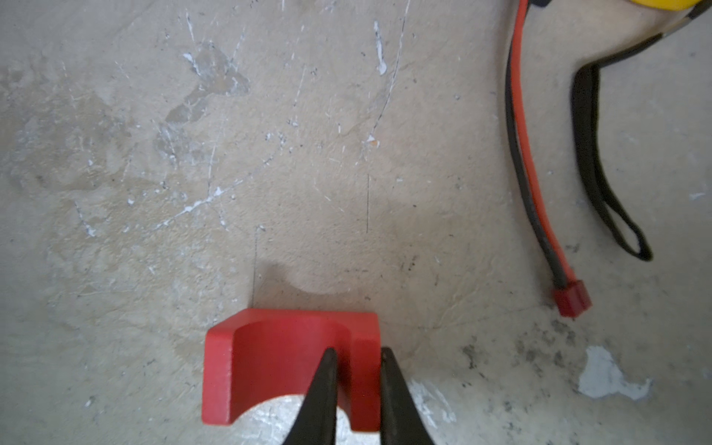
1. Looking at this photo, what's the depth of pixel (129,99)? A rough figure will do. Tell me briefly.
Approximately 124 mm.
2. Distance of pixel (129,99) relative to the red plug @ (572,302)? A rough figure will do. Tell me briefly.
Just about 222 mm.
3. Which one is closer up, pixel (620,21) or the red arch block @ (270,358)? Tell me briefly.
Should be the red arch block @ (270,358).
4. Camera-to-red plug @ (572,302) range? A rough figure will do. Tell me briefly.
About 104 mm from the camera.
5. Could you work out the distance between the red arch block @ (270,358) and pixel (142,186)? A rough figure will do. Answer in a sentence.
It's about 98 mm.
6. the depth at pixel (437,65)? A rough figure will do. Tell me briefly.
Depth: 123 mm.
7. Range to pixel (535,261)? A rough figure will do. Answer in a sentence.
That's 115 mm.
